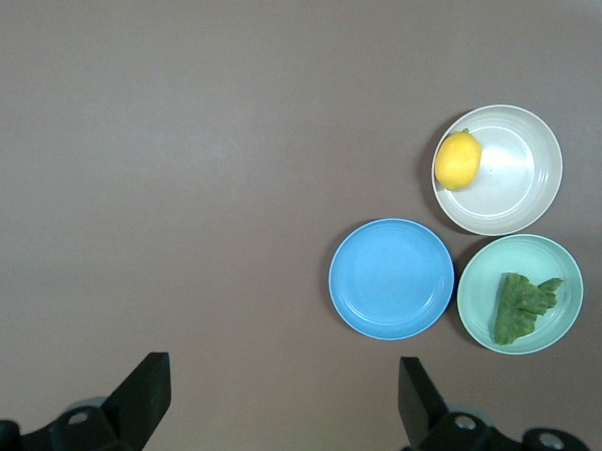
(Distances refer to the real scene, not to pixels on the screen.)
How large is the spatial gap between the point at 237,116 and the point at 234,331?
0.357m

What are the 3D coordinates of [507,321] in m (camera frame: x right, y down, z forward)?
(0.330, 0.154, 0.611)

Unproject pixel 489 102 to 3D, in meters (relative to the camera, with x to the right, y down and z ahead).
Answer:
(0.294, -0.191, 0.596)

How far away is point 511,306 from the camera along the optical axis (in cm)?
60.7

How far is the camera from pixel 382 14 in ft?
1.933

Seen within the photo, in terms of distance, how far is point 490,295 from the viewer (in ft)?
2.053

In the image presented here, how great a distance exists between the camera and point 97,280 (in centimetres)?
66.4

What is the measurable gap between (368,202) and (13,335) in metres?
0.654

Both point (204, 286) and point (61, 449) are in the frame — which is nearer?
point (61, 449)

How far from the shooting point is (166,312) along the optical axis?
66.5 centimetres

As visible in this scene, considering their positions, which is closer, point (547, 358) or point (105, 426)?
point (105, 426)

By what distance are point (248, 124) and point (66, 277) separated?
15.95 inches

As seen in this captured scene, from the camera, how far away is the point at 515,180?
602 millimetres

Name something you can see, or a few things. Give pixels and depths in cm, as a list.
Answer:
- empty blue plate (391, 278): 63.2 cm
- dark green lettuce (520, 304): 60.0 cm
- pale pinkish-white plate (512, 174): 60.1 cm
- pale mint green plate (478, 304): 62.7 cm
- lemon (457, 160): 55.2 cm

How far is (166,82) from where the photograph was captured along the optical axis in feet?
2.026

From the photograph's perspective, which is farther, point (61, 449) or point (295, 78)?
point (295, 78)

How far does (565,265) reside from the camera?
0.600 m

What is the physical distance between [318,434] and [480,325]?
13.28 inches
